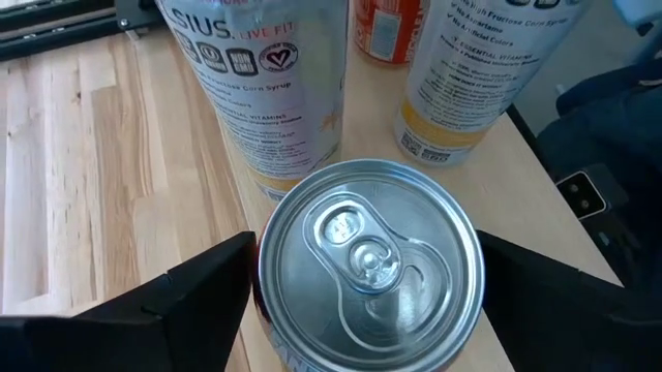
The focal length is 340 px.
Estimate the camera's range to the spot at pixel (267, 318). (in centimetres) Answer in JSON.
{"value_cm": 8.3}
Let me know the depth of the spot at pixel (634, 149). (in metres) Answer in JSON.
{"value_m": 0.630}
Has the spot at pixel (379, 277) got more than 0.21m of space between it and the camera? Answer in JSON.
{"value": false}
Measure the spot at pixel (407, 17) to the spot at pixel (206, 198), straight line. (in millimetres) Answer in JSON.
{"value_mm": 276}
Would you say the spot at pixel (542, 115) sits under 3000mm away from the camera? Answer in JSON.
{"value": true}
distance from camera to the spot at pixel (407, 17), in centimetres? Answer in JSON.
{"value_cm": 21.3}
